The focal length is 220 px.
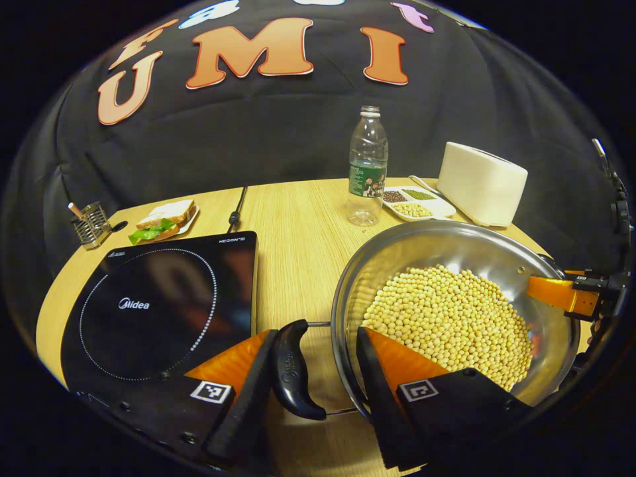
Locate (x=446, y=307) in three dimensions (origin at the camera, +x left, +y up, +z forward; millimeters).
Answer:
(-140, -84, 188)

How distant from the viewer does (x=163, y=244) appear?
0.806 ft

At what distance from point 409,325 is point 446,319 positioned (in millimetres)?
44

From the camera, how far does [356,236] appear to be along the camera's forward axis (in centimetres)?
34.2

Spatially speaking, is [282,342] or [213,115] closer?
[282,342]

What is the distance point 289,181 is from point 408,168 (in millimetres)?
389

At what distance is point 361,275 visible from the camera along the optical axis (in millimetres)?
173

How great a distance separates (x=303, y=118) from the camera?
0.502 meters

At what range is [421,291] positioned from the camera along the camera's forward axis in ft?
0.696

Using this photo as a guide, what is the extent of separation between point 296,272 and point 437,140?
2.051 ft

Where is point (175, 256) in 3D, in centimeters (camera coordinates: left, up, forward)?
(18.1, -2.5, 22.4)

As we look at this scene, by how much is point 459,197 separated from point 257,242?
42.3 cm

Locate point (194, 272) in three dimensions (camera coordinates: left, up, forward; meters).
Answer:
(0.134, -0.042, 0.200)

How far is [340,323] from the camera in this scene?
4.94 inches

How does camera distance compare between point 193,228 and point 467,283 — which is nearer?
point 467,283

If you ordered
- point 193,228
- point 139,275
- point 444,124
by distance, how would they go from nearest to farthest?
point 139,275 → point 193,228 → point 444,124

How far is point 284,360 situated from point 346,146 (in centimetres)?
63.3

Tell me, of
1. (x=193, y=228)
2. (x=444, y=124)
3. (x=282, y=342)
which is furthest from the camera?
(x=444, y=124)

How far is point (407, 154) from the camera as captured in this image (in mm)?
581

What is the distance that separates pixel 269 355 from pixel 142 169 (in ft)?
2.469

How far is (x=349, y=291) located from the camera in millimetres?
149

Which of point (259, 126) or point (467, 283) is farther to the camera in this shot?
point (259, 126)

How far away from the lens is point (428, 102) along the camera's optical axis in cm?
43.9
